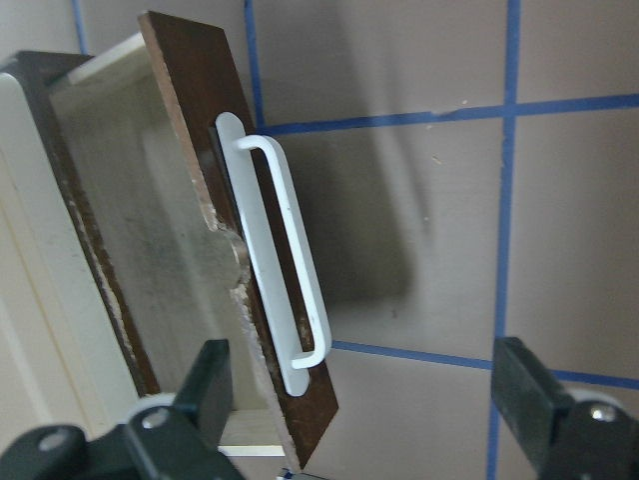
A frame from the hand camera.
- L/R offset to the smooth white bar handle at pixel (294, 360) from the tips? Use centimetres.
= left by 3.8
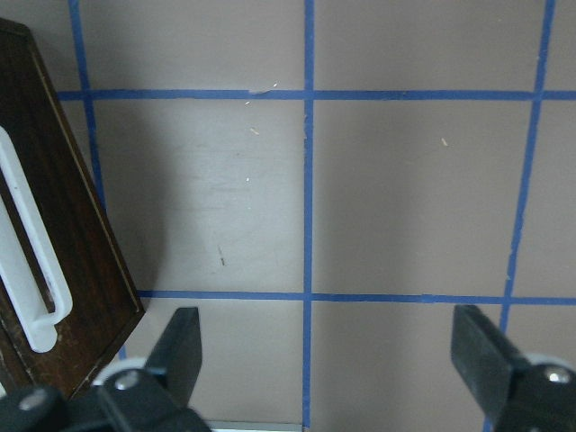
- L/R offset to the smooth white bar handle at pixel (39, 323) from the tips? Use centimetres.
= left by 21.8
